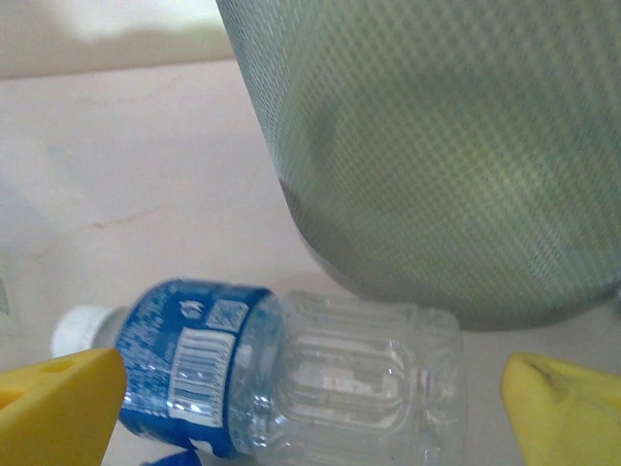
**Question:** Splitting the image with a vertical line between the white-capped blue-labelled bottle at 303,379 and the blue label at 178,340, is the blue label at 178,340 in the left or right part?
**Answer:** Left

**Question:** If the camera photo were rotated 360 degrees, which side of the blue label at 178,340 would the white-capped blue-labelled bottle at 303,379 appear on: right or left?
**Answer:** Right

